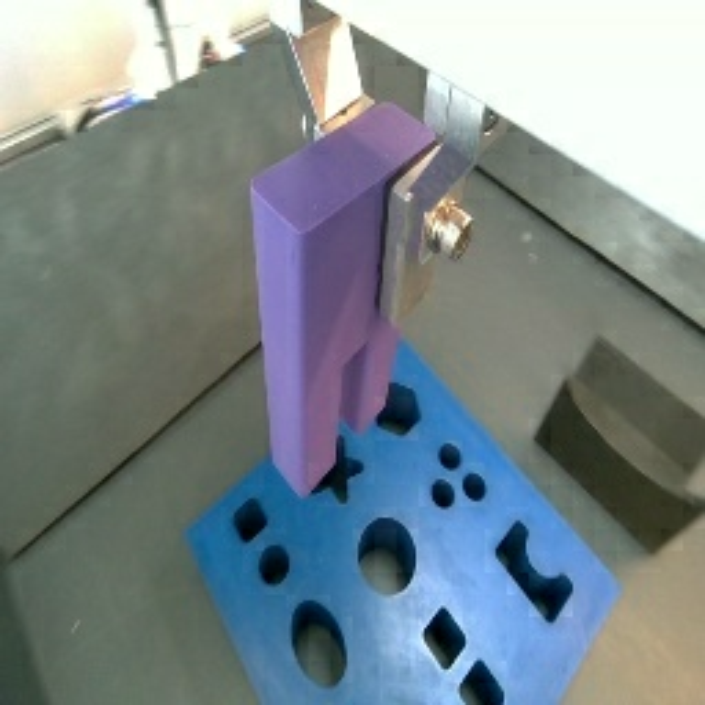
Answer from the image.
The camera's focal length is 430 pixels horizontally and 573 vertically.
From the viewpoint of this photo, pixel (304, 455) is 16.2 cm away.
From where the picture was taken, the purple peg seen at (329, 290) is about 12.4 cm away.
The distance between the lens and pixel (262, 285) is 12.9 cm.
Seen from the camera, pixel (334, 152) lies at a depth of 12.3 cm.
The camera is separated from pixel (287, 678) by 28.1 cm.
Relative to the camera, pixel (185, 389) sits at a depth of 43.3 cm.
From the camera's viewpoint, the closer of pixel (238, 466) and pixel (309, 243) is pixel (309, 243).
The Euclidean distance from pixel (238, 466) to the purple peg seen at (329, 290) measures 31.5 cm.
